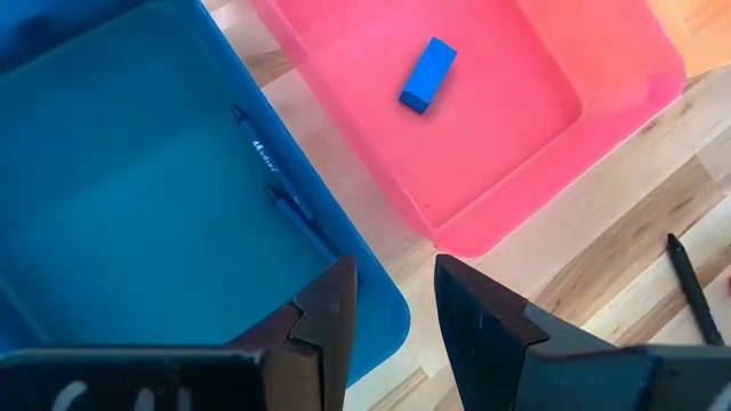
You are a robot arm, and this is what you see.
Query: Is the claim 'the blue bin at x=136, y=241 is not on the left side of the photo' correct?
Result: No
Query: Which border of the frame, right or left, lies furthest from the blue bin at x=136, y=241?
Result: Right
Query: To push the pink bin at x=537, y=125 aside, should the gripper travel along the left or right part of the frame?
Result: Right
